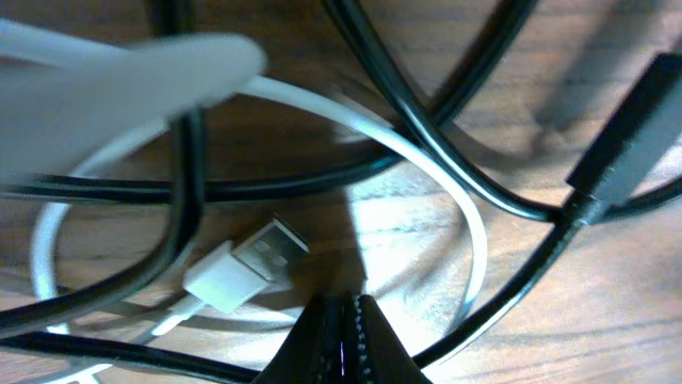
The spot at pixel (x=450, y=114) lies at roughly 3 in from the camera.
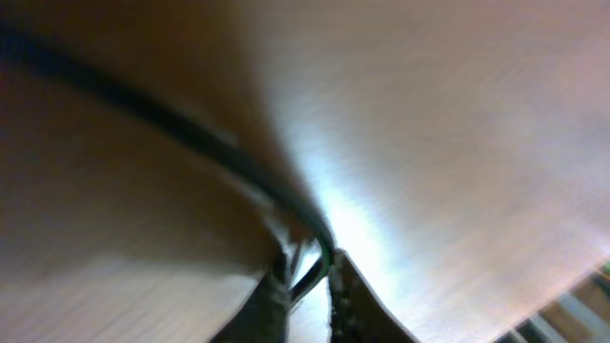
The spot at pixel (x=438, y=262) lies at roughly 6 in from the camera.
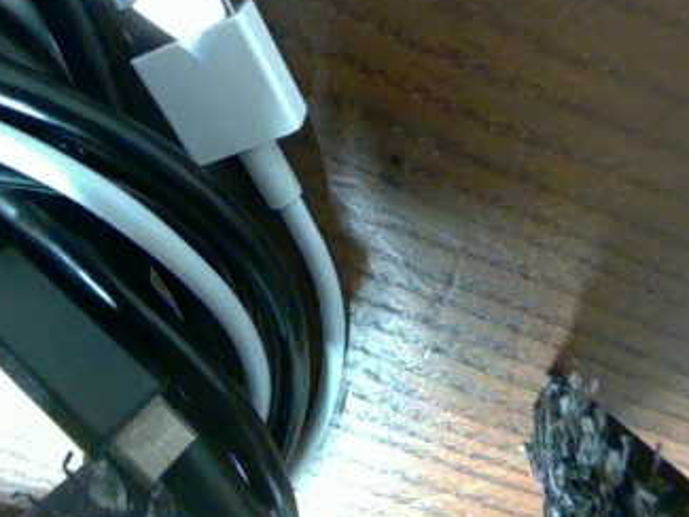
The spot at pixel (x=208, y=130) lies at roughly 3 in from the camera.
